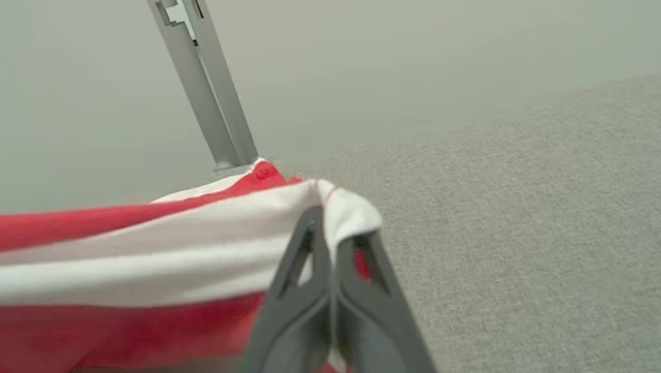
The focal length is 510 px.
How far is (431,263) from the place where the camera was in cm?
30.5

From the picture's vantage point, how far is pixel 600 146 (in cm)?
37.7

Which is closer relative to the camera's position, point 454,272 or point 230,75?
point 454,272

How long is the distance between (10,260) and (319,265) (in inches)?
3.37

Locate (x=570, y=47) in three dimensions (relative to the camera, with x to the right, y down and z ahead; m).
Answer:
(0.351, -0.203, 0.748)

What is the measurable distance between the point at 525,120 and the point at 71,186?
2.428 feet

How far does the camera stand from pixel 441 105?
78.7 centimetres

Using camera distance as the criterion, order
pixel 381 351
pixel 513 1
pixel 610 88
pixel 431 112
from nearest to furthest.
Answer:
pixel 381 351 < pixel 610 88 < pixel 513 1 < pixel 431 112

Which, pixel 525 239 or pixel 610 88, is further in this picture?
pixel 610 88

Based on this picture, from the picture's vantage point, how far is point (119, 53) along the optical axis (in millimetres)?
751

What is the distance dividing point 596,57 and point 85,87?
77.2cm

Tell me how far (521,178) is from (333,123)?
46.6 cm

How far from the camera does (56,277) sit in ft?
0.393

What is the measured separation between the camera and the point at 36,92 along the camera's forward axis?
2.548 ft

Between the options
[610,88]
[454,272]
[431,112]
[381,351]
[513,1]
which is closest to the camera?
[381,351]

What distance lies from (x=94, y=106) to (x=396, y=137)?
546 millimetres

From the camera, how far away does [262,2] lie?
710 mm

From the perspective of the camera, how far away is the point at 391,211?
0.360 metres

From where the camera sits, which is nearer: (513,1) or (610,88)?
(610,88)

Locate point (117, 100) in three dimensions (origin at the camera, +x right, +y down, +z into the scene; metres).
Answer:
(-0.334, -0.134, 0.787)

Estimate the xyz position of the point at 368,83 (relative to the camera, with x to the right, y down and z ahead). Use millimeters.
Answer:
(58, -156, 770)

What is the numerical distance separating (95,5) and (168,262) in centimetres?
72.7

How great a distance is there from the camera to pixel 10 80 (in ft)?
2.512
